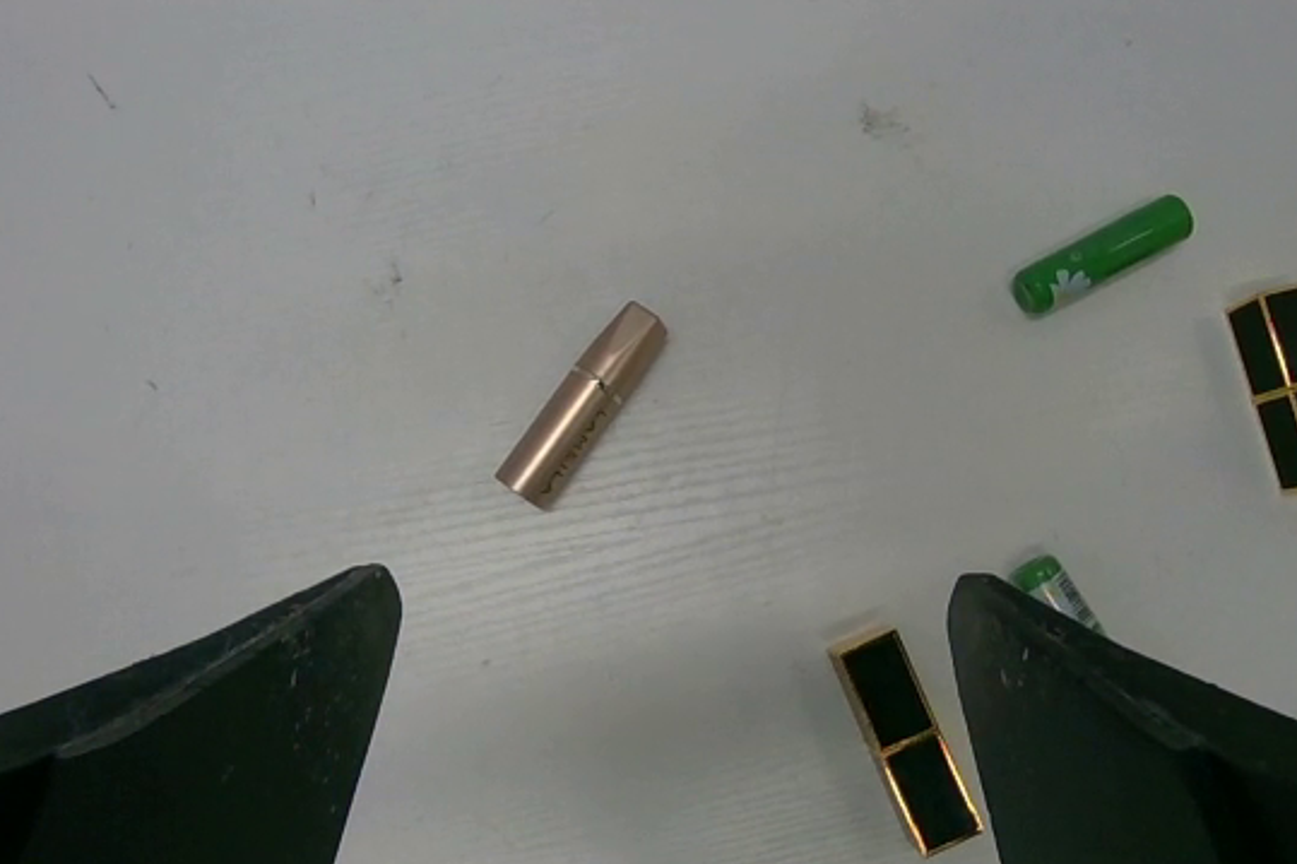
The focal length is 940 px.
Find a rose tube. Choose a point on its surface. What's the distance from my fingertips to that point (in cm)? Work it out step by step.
Where the fingertips would meet: at (672, 589), depth ≈ 14.9 cm
Rose tube: at (578, 400), depth ≈ 32.6 cm
Forward = object depth - fingertip depth = 32.6 - 14.9 = 17.7 cm
Right of the fingertips ≈ -3.9 cm
Down from the fingertips ≈ -4.5 cm
Total distance = √(forward² + right² + down²) = √(17.7² + (-3.9)² + (-4.5)²) = 18.7 cm
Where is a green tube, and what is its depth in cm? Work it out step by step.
Position in the image: (1103, 251)
Edges: (1017, 300), (1190, 210)
Size in the image = √((1190 - 1017)² + (300 - 210)²) = 195 px
Actual size ≈ 7.3 cm
Depth = focal length × actual size / size in the image = 940 × 7.3 / 195 = 35.2 cm
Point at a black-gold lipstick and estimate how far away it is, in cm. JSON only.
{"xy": [908, 737], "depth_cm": 31.5}
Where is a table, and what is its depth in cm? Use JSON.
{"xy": [672, 85], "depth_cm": 35.9}
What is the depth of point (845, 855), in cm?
32.9
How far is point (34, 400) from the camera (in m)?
0.336
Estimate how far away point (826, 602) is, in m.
0.339
